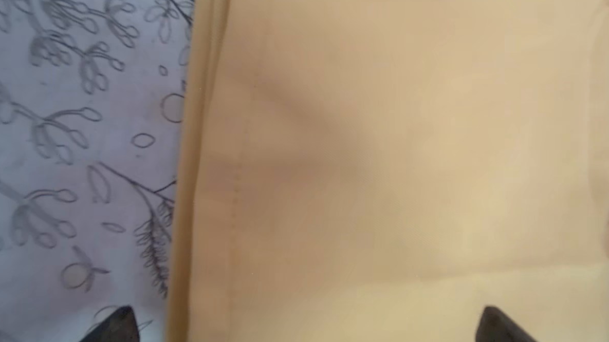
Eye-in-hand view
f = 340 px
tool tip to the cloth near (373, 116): 7.5 centimetres
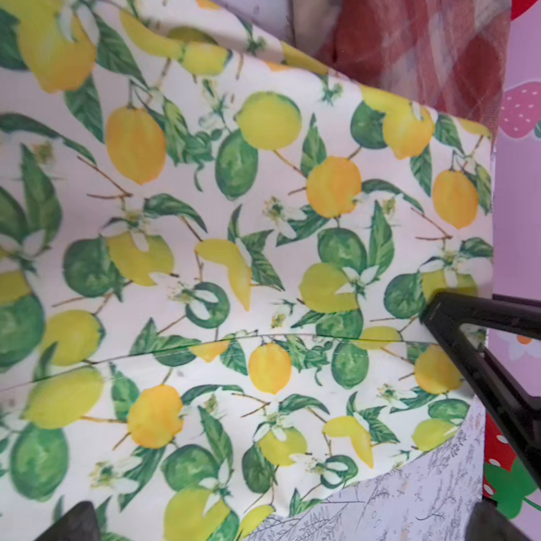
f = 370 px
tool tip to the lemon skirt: 10.6 centimetres
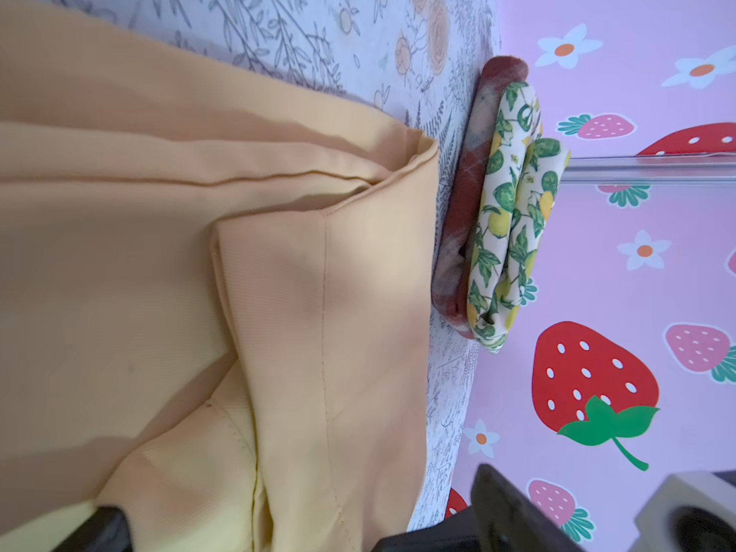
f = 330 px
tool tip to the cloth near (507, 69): 32.6 centimetres
